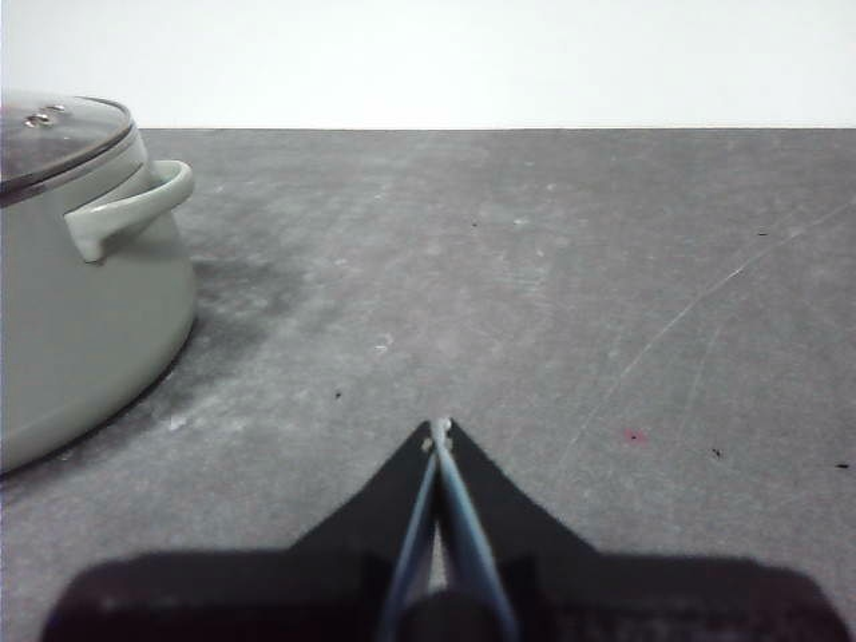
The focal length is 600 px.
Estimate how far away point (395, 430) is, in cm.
31.1
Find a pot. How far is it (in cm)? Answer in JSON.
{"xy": [74, 281], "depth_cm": 27.5}
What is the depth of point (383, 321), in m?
0.40
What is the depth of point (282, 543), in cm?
25.8
